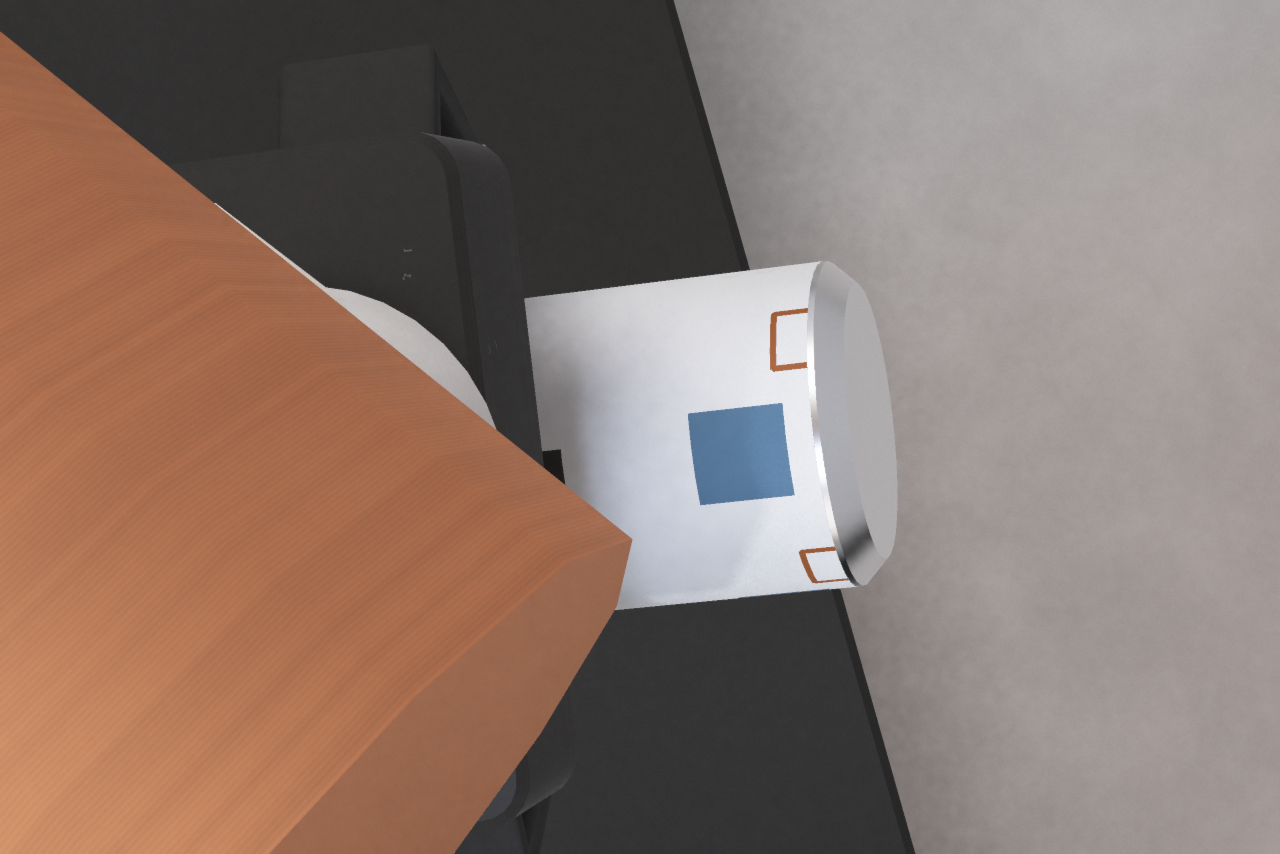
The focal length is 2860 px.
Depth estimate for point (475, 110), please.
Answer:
654 mm
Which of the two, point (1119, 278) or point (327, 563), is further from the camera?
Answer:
point (1119, 278)
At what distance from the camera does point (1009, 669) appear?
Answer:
1329 mm
